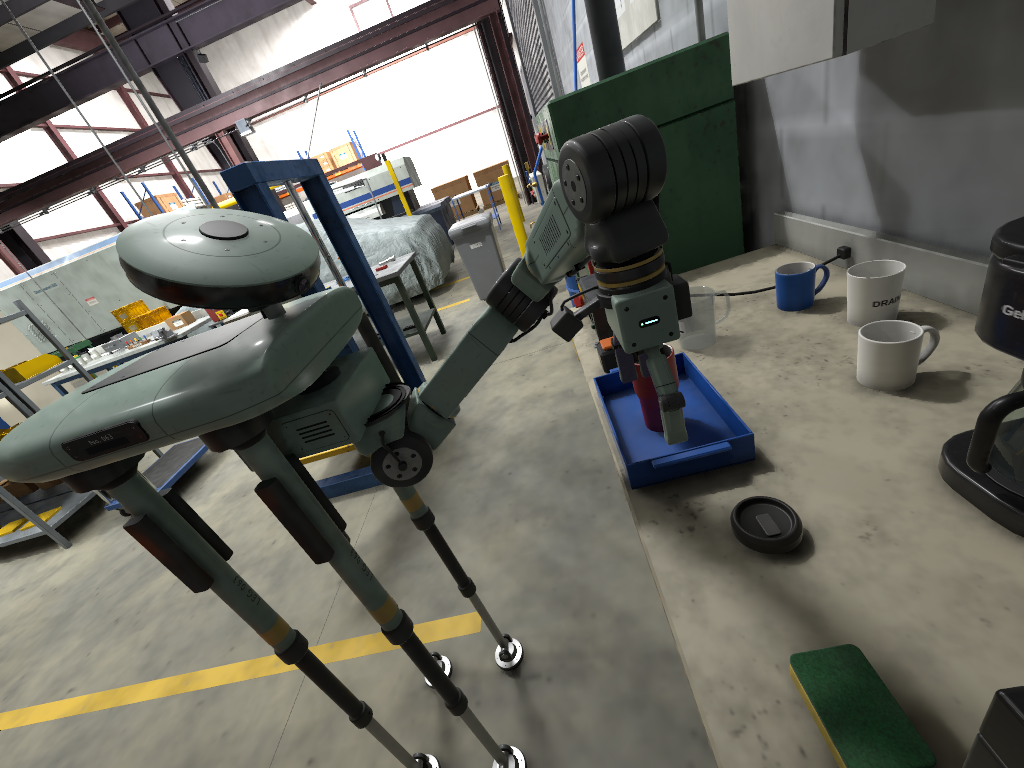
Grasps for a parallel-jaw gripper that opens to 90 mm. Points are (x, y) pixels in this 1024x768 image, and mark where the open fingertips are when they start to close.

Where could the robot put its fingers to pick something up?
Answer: [[727, 527], [806, 535]]

